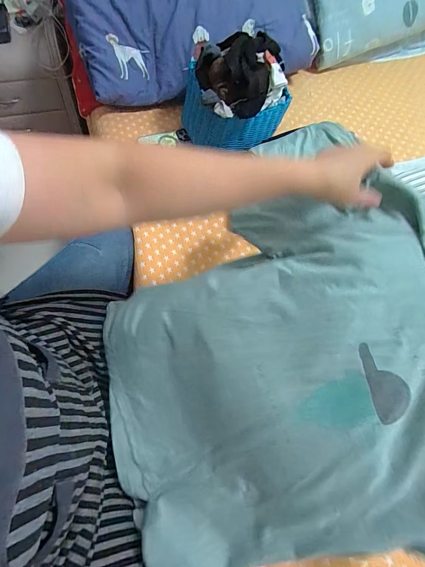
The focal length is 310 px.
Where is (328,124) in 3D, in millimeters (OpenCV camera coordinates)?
(271, -383, 747)

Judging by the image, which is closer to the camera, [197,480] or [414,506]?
[414,506]

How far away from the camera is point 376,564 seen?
573 mm

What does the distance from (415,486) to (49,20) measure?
1519 mm

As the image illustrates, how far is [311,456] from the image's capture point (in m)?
0.407

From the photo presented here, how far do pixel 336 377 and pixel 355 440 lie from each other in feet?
0.224

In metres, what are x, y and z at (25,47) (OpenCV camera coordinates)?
(-0.667, -0.844, 0.950)

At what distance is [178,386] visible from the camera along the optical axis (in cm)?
50.2

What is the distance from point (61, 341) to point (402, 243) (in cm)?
52.2

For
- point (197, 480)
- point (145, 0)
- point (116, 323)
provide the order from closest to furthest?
point (197, 480) < point (116, 323) < point (145, 0)

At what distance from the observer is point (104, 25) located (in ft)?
2.413

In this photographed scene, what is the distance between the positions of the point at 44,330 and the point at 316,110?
95.8 centimetres

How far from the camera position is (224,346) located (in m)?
0.466

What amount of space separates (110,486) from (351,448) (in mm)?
370

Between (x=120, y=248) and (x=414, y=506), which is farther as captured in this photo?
(x=120, y=248)

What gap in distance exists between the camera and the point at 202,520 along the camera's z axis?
47.2 centimetres

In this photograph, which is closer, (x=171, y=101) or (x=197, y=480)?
(x=197, y=480)

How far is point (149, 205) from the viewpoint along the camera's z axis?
12.31 inches

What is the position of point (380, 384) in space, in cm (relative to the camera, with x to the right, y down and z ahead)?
(19.0, 11.4, 39.9)

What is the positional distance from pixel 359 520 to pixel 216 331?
0.864 ft

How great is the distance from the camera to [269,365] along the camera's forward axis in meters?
0.437

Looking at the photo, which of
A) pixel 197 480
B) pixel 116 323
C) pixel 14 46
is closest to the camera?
pixel 197 480

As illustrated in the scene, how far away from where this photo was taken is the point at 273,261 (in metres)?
0.483
